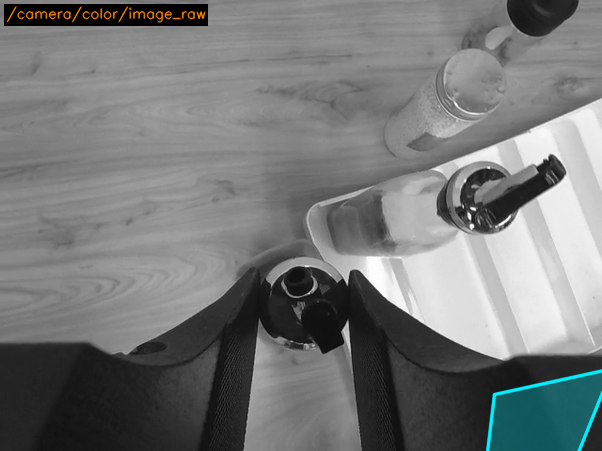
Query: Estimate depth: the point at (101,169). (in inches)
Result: 15.8 in
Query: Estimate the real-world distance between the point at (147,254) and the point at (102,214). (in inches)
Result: 2.5 in
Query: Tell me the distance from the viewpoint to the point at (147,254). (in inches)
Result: 15.8 in
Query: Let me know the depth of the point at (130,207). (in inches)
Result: 15.8 in
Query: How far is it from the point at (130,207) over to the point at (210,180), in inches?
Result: 3.6 in
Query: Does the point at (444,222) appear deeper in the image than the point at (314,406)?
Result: nope
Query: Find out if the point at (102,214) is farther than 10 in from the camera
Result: yep
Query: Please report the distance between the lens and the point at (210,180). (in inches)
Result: 16.3 in
